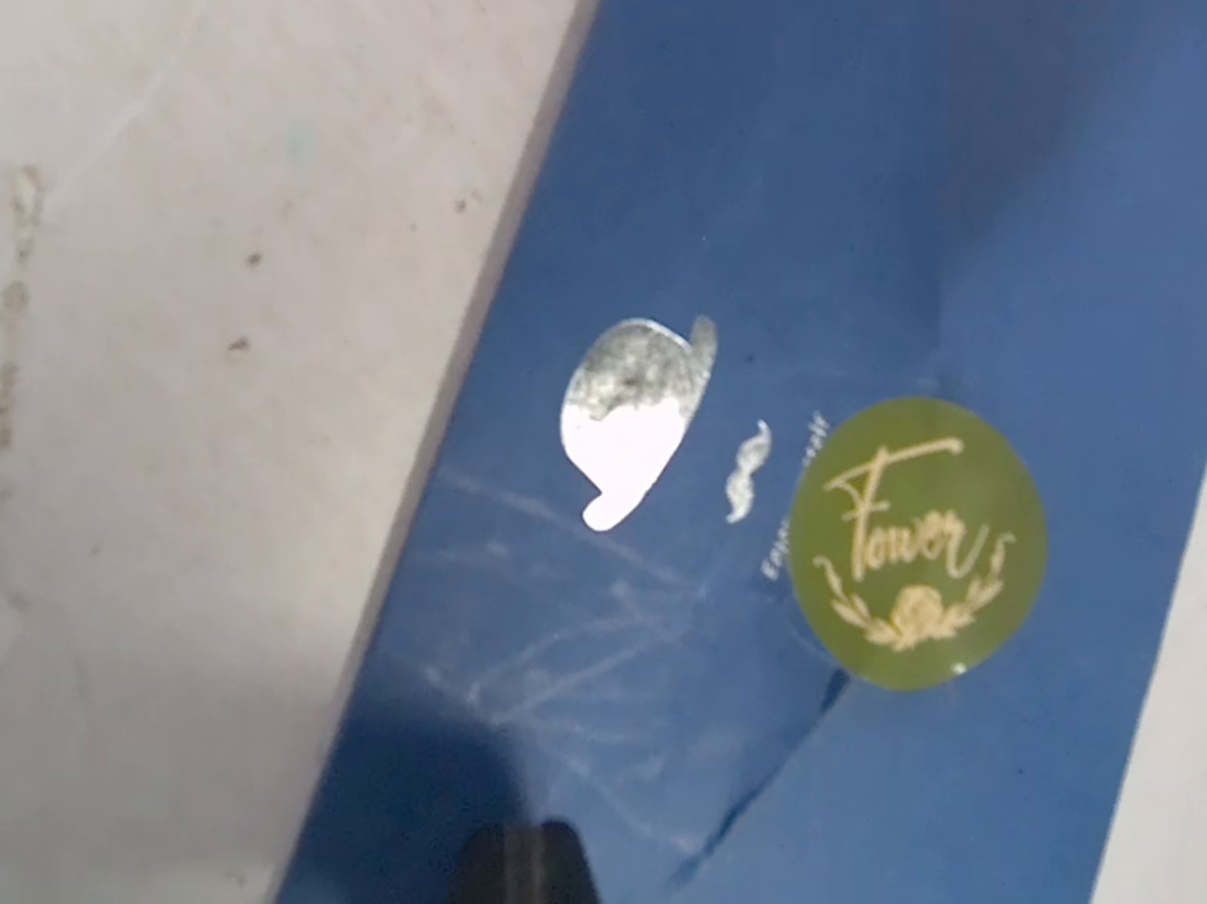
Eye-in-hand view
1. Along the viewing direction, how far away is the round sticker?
approx. 4.4 inches
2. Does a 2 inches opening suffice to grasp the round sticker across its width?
yep
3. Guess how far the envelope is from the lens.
approx. 4.7 inches
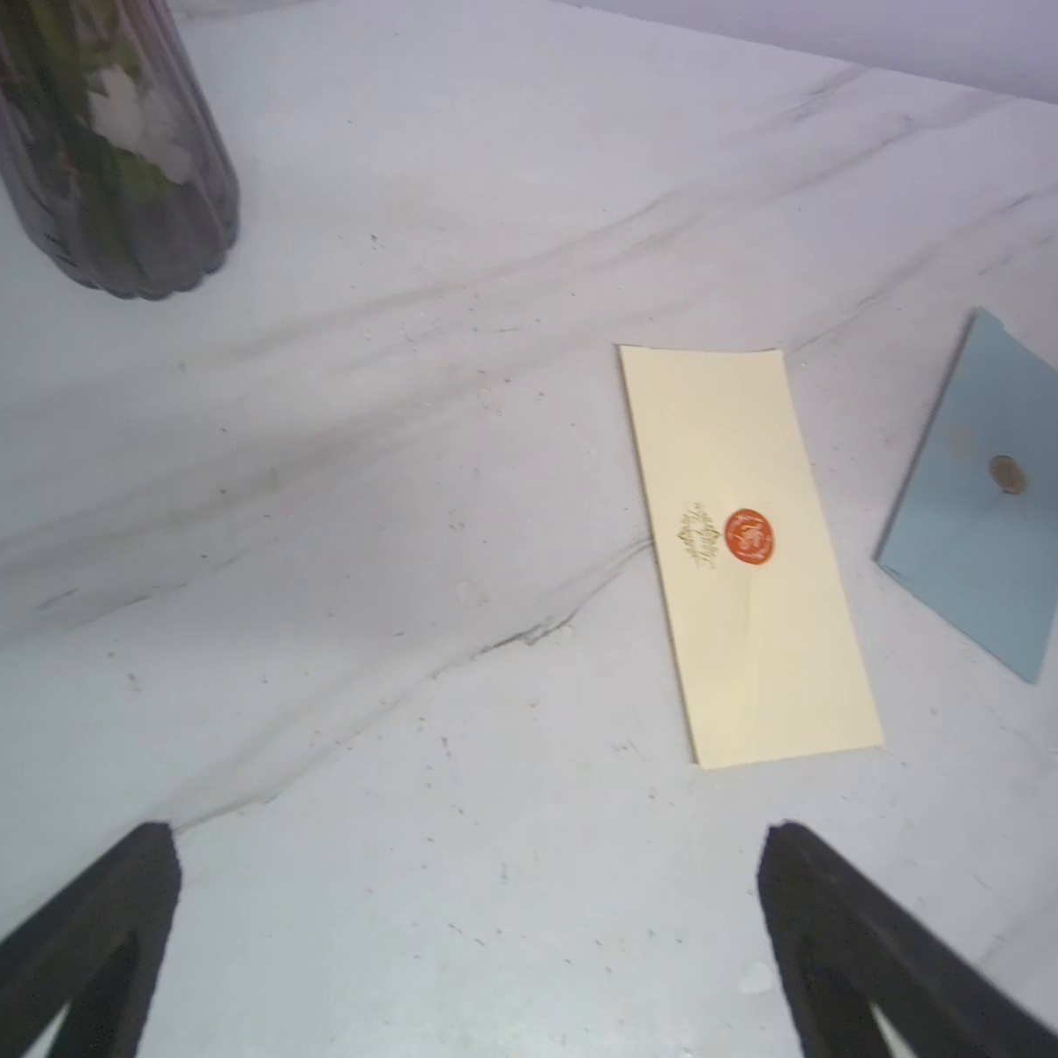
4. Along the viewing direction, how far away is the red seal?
approx. 13.2 inches
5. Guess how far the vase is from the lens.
approx. 8.6 inches
